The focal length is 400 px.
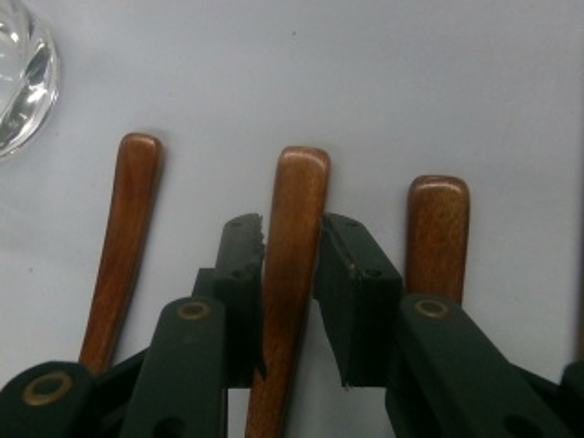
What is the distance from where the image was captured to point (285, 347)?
4.60 inches

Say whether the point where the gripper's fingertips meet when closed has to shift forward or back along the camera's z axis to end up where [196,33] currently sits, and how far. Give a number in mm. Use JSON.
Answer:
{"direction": "forward", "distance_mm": 23}

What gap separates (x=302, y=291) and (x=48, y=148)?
107 millimetres

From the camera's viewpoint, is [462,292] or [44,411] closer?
[44,411]

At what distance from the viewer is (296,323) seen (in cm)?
11.8

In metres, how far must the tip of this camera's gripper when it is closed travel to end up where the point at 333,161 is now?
0.03

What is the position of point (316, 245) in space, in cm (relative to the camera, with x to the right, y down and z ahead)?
(0.7, 0.8, 11.9)

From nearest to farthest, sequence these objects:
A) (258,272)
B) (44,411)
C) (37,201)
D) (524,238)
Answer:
(44,411) → (258,272) → (524,238) → (37,201)

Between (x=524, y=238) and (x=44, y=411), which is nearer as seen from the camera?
(x=44, y=411)

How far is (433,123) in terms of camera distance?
4.80 inches

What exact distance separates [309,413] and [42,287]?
102 mm

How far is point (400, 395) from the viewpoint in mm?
71

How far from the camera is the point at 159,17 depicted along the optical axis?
13.9cm

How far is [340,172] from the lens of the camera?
12.4 centimetres

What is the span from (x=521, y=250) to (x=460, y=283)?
0.067 ft

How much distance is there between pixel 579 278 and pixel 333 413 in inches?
3.03

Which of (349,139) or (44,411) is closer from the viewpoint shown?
(44,411)

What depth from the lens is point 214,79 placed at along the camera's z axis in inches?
5.25

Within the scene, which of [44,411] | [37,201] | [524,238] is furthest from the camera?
[37,201]

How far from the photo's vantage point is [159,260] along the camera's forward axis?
129mm

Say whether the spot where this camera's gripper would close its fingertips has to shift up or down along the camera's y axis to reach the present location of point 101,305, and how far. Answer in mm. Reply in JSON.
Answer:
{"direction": "down", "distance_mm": 22}

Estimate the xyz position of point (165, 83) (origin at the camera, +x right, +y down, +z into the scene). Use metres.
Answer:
(-0.045, -0.048, 0.136)

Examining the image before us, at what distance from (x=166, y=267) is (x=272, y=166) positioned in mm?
48

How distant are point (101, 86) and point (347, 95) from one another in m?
0.09

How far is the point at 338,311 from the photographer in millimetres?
82

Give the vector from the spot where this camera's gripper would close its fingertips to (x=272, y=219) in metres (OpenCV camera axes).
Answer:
(-0.004, -0.006, 0.008)

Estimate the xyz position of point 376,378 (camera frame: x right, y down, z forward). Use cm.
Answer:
(1.6, 3.0, 7.6)
